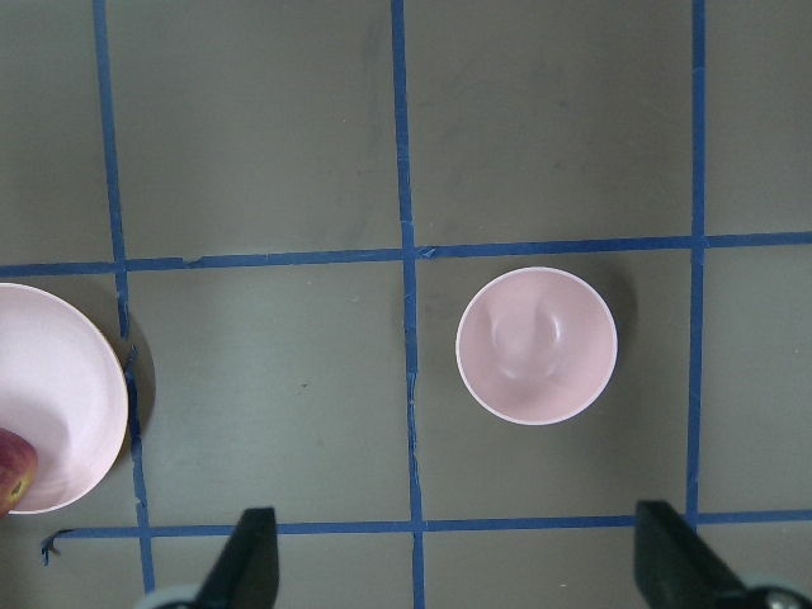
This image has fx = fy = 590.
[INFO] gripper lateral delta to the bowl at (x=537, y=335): 3.6 inches to the right
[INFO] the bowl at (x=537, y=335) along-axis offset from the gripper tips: 12.9 inches
